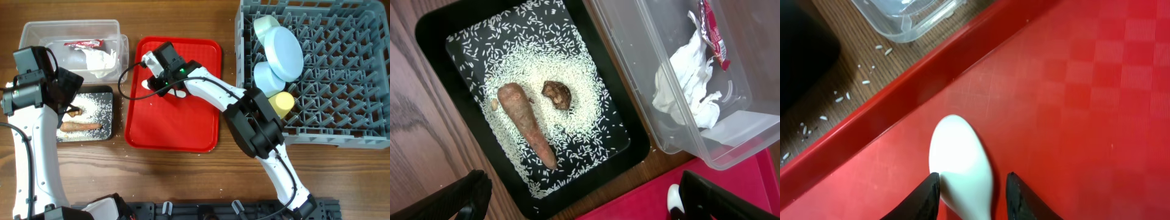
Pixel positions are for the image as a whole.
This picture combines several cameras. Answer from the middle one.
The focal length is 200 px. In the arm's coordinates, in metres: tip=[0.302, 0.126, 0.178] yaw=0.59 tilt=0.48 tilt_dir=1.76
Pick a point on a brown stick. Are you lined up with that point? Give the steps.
Brown stick: pixel (527, 119)
Where the gripper would land: (558, 132)
Offset right in the picture ≈ -0.040 m
Offset up in the picture ≈ 0.019 m
Picture right, in the arm's axes = (cos(yaw), sin(yaw)) = (cos(0.59), sin(0.59)) = (0.831, 0.556)
Picture up, in the arm's axes = (-sin(yaw), cos(yaw)) = (-0.556, 0.831)
Move = offset right · picture right + offset up · picture up = -0.040 · (0.831, 0.556) + 0.019 · (-0.556, 0.831) = (-0.044, -0.006) m
New position = tip + move = (0.302, 0.126) + (-0.044, -0.006) = (0.258, 0.120) m
Length of the move = √((-0.044)² + (-0.006)²) = 0.044 m
Lined up (within 0.02 m)? 0.044 ≥ 0.02, so no
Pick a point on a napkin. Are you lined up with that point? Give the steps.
Napkin: pixel (689, 79)
Where the gripper would land: (558, 132)
Offset right in the picture ≈ 0.192 m
Offset up in the picture ≈ 0.078 m
Picture right, in the arm's axes = (cos(yaw), sin(yaw)) = (cos(0.59), sin(0.59)) = (0.831, 0.556)
Picture up, in the arm's axes = (-sin(yaw), cos(yaw)) = (-0.556, 0.831)
Move = offset right · picture right + offset up · picture up = 0.192 · (0.831, 0.556) + 0.078 · (-0.556, 0.831) = (0.116, 0.172) m
New position = tip + move = (0.302, 0.126) + (0.116, 0.172) = (0.418, 0.298) m
Length of the move = √(0.116² + 0.172²) = 0.207 m
Lined up (within 0.02 m)? 0.207 ≥ 0.02, so no
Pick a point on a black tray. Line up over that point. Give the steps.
Black tray: pixel (439, 37)
Where the gripper would land: (558, 132)
Offset right in the picture ≈ -0.144 m
Offset up in the picture ≈ 0.118 m
Picture right, in the arm's axes = (cos(yaw), sin(yaw)) = (cos(0.59), sin(0.59)) = (0.831, 0.556)
Picture up, in the arm's axes = (-sin(yaw), cos(yaw)) = (-0.556, 0.831)
Move = offset right · picture right + offset up · picture up = -0.144 · (0.831, 0.556) + 0.118 · (-0.556, 0.831) = (-0.185, 0.018) m
New position = tip + move = (0.302, 0.126) + (-0.185, 0.018) = (0.117, 0.144) m
Length of the move = √((-0.185)² + 0.018²) = 0.186 m
Lined up to begin with (within 0.02 m)? 0.186 ≥ 0.02, so no
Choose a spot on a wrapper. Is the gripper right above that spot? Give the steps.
Wrapper: pixel (712, 33)
Where the gripper would land: (558, 132)
Offset right in the picture ≈ 0.217 m
Offset up in the picture ≈ 0.143 m
Picture right, in the arm's axes = (cos(yaw), sin(yaw)) = (cos(0.59), sin(0.59)) = (0.831, 0.556)
Picture up, in the arm's axes = (-sin(yaw), cos(yaw)) = (-0.556, 0.831)
Move = offset right · picture right + offset up · picture up = 0.217 · (0.831, 0.556) + 0.143 · (-0.556, 0.831) = (0.101, 0.239) m
New position = tip + move = (0.302, 0.126) + (0.101, 0.239) = (0.403, 0.365) m
Length of the move = √(0.101² + 0.239²) = 0.259 m
Lined up (within 0.02 m)? 0.259 ≥ 0.02, so no
